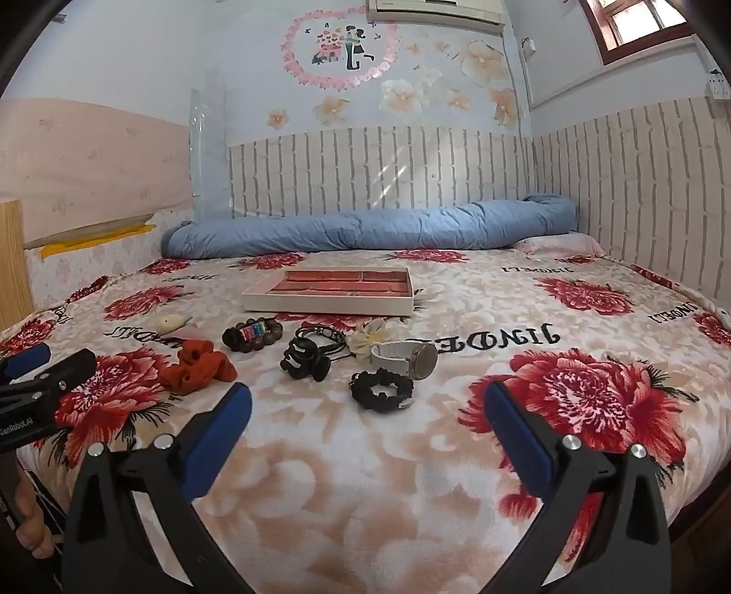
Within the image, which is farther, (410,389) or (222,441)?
(410,389)

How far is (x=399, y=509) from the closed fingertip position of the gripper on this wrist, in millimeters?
107

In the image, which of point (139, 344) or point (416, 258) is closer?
point (139, 344)

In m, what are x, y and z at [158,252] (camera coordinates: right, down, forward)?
(-1.063, -0.242, 1.136)

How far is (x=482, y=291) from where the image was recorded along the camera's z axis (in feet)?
1.940

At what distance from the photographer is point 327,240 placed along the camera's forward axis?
3.705 ft

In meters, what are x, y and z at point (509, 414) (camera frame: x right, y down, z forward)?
(0.050, 0.040, 0.084)

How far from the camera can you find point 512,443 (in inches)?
3.11

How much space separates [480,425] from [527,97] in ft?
6.279

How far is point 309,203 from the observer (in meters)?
1.507

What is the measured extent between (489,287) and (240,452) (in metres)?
0.585

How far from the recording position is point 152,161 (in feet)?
3.254

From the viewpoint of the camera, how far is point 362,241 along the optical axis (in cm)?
112.1

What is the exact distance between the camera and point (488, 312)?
47.9 cm

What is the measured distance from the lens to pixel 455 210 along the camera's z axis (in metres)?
1.182

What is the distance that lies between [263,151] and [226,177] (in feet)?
0.913

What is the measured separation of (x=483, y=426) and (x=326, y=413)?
0.141 m

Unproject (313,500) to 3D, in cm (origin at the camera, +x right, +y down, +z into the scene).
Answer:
(-3.6, 13.5, 15.2)

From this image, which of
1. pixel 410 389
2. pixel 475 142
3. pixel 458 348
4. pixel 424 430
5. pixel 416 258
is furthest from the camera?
pixel 475 142

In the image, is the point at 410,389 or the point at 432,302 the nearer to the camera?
the point at 410,389

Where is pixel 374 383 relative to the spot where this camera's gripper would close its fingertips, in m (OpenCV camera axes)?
(0.007, 0.051, 0.156)

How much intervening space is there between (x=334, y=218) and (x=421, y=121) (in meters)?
0.801

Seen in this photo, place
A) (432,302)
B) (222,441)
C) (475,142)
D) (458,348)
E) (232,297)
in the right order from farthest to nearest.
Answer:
(475,142), (232,297), (432,302), (458,348), (222,441)

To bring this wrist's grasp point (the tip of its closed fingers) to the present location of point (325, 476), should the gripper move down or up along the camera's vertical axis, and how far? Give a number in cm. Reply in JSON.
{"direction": "down", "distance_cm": 9.0}

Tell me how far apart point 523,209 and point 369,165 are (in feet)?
2.760

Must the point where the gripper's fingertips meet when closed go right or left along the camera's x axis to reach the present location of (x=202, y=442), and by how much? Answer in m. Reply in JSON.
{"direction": "left", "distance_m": 0.050}

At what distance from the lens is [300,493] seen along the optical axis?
0.513 feet
